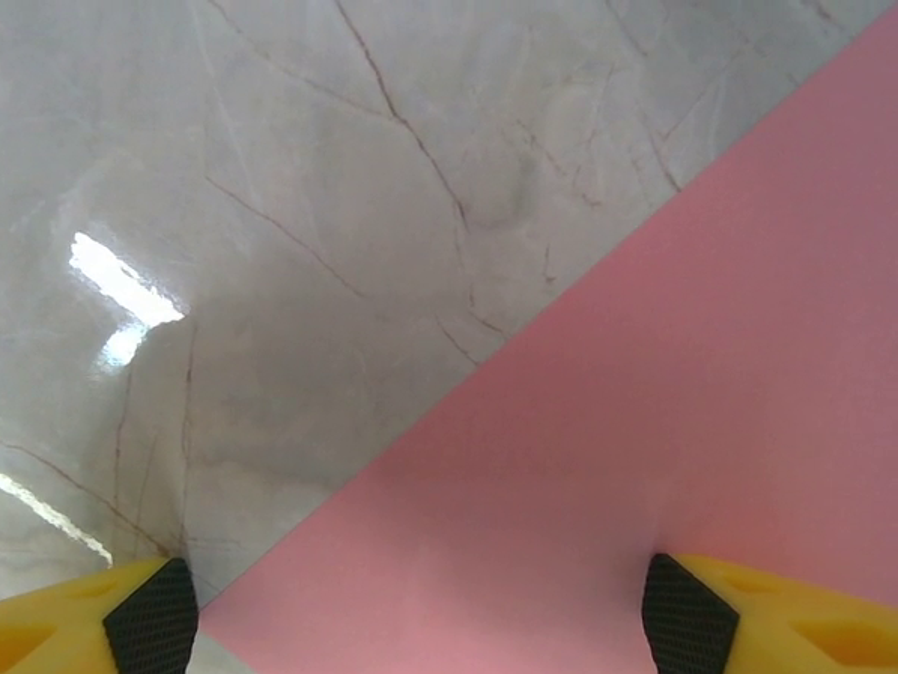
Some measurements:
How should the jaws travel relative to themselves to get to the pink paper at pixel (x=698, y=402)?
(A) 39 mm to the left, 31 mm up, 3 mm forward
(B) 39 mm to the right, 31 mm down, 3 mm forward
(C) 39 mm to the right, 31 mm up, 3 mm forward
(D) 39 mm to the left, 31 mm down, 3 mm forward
(C)
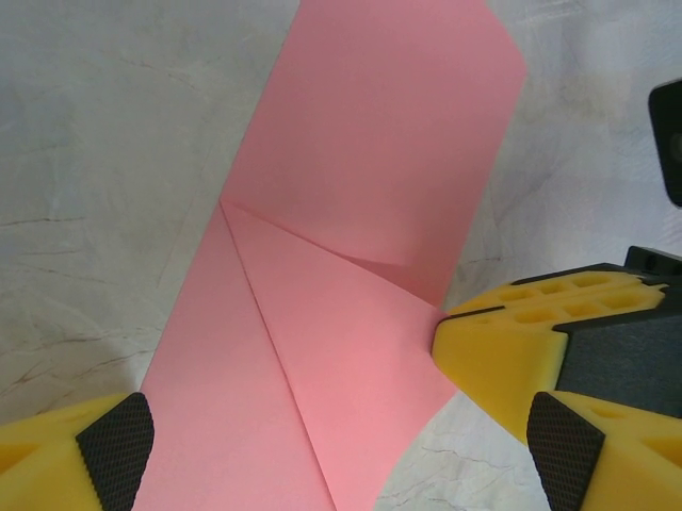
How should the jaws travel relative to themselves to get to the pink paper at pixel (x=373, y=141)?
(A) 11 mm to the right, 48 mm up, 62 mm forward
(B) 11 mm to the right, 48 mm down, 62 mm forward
(A)
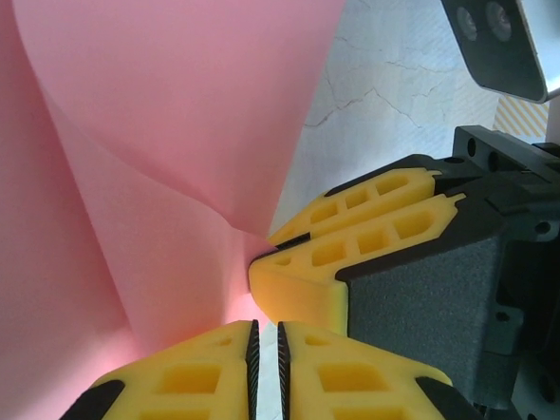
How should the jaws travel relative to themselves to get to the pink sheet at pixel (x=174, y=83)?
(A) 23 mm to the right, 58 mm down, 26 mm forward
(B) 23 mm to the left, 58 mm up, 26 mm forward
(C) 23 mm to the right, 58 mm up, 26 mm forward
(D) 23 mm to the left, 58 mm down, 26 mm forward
(B)
